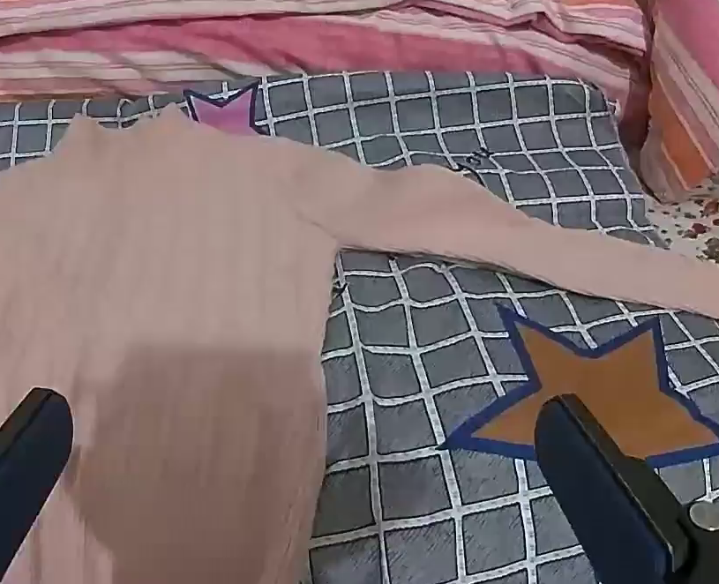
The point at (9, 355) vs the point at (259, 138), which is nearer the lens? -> point at (9, 355)
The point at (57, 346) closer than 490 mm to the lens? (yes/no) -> Yes
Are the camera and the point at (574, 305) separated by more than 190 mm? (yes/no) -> Yes
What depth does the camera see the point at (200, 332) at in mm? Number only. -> 341
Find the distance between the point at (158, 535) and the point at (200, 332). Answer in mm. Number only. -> 139
